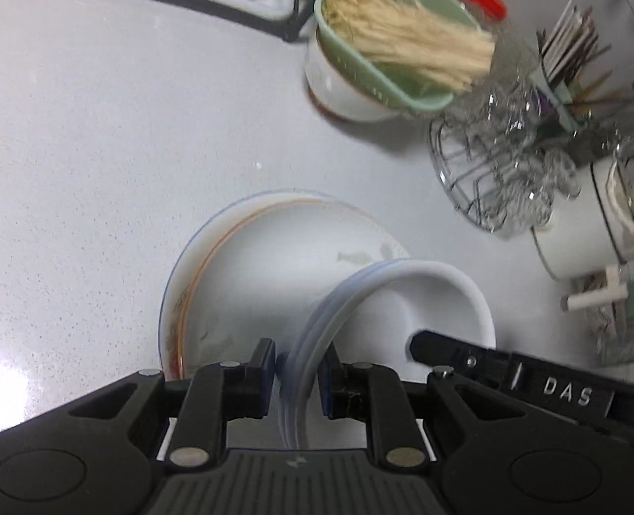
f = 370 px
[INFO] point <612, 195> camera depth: 39.5cm
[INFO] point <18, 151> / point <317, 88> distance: 24.7cm
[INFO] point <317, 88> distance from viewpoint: 30.1cm
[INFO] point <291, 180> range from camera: 29.3cm
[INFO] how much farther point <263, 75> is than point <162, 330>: 13.1cm
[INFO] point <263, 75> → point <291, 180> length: 11.3cm
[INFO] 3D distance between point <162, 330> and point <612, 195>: 56.2cm
